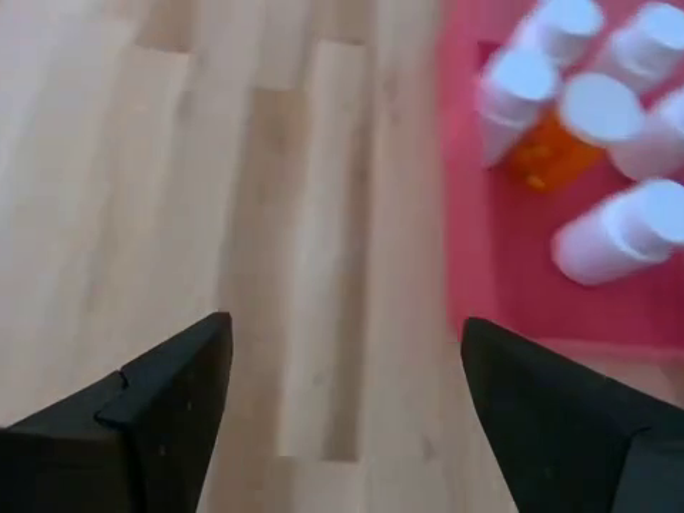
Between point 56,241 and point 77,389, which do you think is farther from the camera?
point 56,241

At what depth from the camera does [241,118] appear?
11.84 inches

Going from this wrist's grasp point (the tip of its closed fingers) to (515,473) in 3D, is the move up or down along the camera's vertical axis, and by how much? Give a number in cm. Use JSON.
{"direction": "down", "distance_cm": 2.0}

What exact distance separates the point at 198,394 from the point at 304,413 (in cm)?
17.5

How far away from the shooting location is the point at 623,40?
30.1cm

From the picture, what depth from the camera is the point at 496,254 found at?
0.981ft

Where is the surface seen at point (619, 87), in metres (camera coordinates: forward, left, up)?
(0.270, -0.156, 0.095)

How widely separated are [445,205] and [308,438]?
0.17 meters

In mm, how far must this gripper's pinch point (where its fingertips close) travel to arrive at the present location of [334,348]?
153

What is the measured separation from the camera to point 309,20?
13.39 inches

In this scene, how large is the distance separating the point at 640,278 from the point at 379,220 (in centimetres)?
17.6

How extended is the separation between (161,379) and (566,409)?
0.206ft

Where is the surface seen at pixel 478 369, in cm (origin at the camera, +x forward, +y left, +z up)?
(10.1, -2.9, -2.4)

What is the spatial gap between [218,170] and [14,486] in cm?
26.4

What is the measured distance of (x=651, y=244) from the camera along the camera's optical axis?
0.24 metres

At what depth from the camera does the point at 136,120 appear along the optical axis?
11.29 inches

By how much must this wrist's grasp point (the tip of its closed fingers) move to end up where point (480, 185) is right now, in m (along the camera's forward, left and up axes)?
(0.130, -0.067, 0.056)

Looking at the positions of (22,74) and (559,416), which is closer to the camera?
(559,416)

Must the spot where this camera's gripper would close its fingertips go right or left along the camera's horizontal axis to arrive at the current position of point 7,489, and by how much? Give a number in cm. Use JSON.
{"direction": "left", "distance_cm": 3.1}

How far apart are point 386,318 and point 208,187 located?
0.439 ft

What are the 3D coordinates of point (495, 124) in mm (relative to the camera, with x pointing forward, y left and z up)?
(274, -88, 76)

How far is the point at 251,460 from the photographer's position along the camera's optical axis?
232mm

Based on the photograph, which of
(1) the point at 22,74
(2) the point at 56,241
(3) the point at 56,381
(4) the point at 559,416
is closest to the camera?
(4) the point at 559,416

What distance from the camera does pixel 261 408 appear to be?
0.24 metres

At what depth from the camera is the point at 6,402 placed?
21.9 cm

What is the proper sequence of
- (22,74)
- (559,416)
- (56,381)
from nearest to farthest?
(559,416)
(56,381)
(22,74)

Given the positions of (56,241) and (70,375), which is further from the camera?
(56,241)
